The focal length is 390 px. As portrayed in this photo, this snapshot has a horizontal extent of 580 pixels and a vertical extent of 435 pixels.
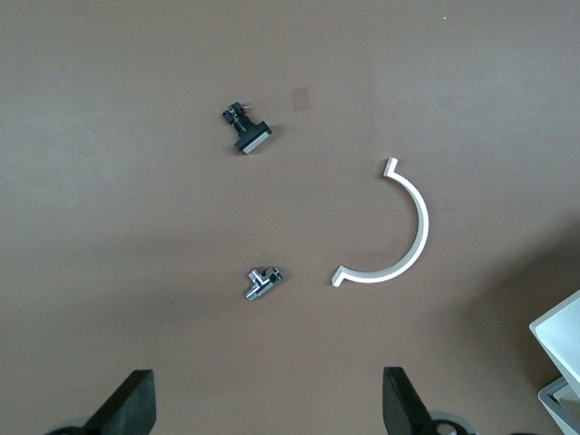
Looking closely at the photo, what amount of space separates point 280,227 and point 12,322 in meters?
0.435

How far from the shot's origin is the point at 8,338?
0.588 metres

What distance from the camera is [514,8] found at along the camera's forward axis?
503mm

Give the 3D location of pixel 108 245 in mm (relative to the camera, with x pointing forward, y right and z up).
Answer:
(564, -264, -42)

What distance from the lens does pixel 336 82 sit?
20.56 inches

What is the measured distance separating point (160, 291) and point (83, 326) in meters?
0.134

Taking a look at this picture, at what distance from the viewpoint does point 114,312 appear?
577 mm

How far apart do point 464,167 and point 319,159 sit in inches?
7.89

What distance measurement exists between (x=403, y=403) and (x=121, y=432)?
0.295 feet

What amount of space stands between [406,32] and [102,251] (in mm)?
521

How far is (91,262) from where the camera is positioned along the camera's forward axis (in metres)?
0.568

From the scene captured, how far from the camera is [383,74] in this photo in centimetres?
51.9

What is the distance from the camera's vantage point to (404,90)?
52.1 centimetres

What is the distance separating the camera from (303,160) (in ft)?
1.764

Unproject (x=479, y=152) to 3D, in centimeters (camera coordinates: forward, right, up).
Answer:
(52.8, 26.1, 9.0)

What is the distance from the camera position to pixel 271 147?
21.13 inches

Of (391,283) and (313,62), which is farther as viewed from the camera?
(391,283)

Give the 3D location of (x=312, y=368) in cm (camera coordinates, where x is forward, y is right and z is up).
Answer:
(58.0, 3.5, -23.0)

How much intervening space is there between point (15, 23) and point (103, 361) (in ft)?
1.608

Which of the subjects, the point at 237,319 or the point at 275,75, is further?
the point at 237,319
